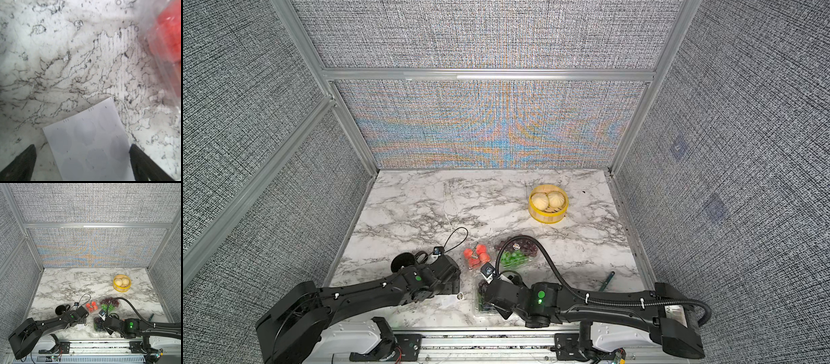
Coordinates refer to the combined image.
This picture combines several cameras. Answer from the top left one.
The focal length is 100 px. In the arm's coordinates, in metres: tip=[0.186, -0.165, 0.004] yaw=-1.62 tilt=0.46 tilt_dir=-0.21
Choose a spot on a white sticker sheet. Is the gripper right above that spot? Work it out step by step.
White sticker sheet: pixel (89, 141)
Where the gripper would land: (80, 148)
Offset right in the image ~ 0.008 m
Offset up in the image ~ 0.006 m
Image right, in the arm's axes = (cos(yaw), sin(yaw)) = (cos(-1.62), sin(-1.62)) = (-0.049, -0.999)
Image up, in the arm's axes = (-sin(yaw), cos(yaw)) = (0.999, -0.049)
Move = offset right * image right + offset up * image up = 0.008 * (-0.049, -0.999) + 0.006 * (0.999, -0.049) = (0.006, -0.008) m
Goal = tip + move = (0.186, -0.165) + (0.006, -0.008) = (0.192, -0.173) m
Length of the move = sqrt(0.006**2 + (-0.008)**2) = 0.010 m
Lined up (within 0.02 m)? 0.010 < 0.02, so yes
